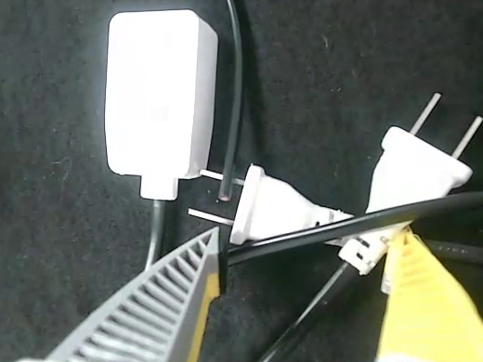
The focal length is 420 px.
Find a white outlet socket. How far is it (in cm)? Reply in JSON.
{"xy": [160, 93], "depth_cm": 12.6}
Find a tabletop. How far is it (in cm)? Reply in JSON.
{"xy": [375, 32], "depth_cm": 13.0}
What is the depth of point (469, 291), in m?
0.120
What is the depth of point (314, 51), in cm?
13.4
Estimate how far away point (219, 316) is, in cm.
13.8
